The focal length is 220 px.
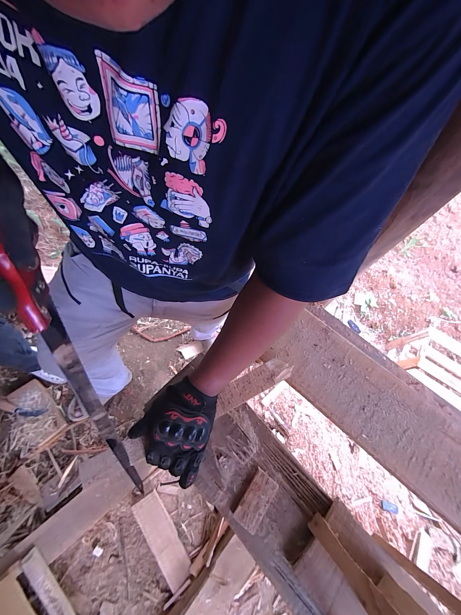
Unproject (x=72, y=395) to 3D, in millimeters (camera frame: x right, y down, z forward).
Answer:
(-737, 409, 1020)

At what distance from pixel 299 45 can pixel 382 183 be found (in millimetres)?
112

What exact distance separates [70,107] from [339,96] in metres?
0.187

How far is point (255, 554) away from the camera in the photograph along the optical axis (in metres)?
0.356

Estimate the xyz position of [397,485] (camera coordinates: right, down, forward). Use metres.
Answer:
(0.887, 0.946, 1.165)

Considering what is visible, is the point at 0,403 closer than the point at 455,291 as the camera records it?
Yes

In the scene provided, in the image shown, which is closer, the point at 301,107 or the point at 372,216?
the point at 301,107

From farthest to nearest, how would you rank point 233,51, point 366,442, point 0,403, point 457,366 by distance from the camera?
1. point 457,366
2. point 0,403
3. point 366,442
4. point 233,51

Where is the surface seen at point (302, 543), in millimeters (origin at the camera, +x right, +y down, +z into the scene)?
(118, 386, 358)

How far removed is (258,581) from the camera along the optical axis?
826 millimetres

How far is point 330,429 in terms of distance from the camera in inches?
45.43

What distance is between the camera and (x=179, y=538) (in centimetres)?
82.9

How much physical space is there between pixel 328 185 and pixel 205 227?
119mm

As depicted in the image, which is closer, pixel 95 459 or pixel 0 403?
pixel 95 459

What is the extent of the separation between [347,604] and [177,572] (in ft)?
2.576

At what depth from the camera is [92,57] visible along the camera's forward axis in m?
0.140

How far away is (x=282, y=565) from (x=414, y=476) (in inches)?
11.05

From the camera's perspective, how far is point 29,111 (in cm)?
17.6

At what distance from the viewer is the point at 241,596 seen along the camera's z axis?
31.53 inches

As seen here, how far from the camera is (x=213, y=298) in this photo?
21.63 inches

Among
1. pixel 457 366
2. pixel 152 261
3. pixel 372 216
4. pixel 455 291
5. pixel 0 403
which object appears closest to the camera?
pixel 372 216

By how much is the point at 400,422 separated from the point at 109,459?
552 mm

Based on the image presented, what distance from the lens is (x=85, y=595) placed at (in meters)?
0.761
